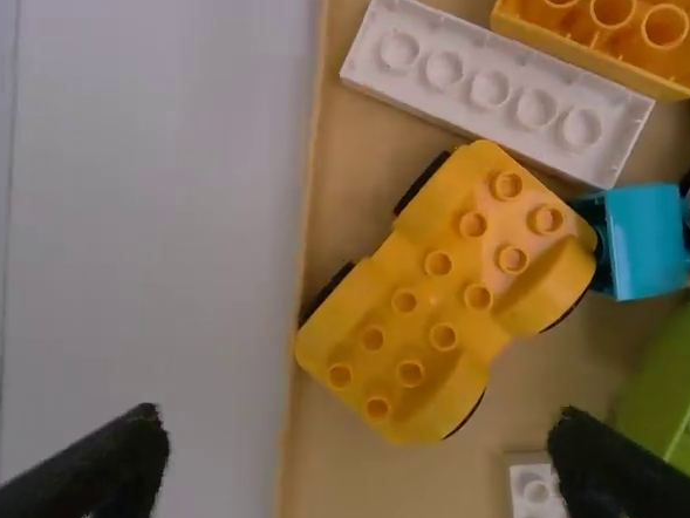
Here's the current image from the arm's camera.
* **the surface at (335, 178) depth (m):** 0.172
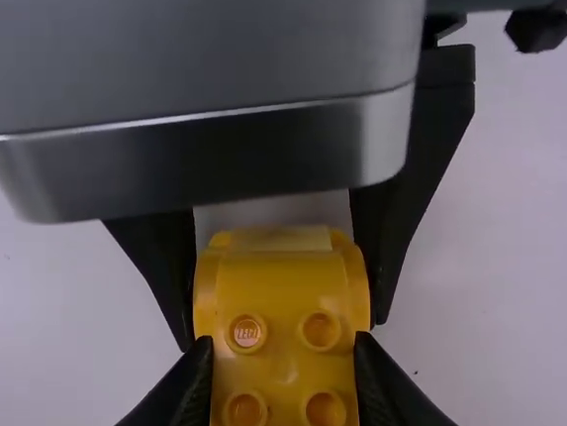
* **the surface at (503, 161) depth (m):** 0.170
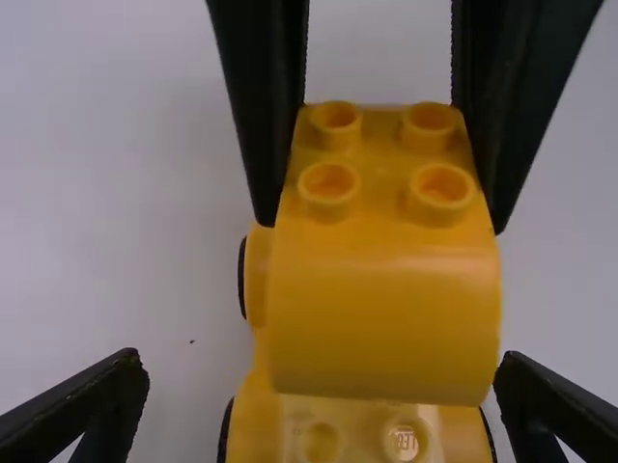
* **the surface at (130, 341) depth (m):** 0.121
